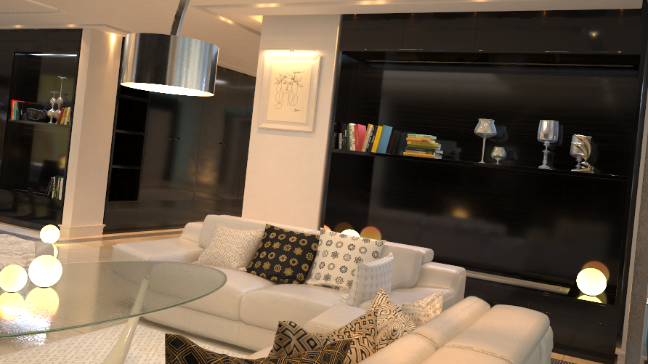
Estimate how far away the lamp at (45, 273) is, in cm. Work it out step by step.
Edges: (28, 271), (62, 271)
Physical size ≈ 15.5 cm
Size in the image = 62 - 28 = 34 px
Focal length ≈ 640 px
Distance = focal length × physical size / size in the image = 640 × 15.5 / 34 = 291.8 cm
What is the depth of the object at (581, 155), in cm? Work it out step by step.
Edges: (580, 134), (582, 171)
Physical size ≈ 30.1 cm
Size in the image = √((582 - 580)² + (171 - 134)²) = 37 px
Distance = focal length × physical size / size in the image = 640 × 30.1 / 37 = 520.6 cm
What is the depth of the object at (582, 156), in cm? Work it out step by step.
Edges: (581, 134), (583, 172)
Physical size ≈ 29.2 cm
Size in the image = √((583 - 581)² + (172 - 134)²) = 38 px
Distance = focal length × physical size / size in the image = 640 × 29.2 / 38 = 491.8 cm
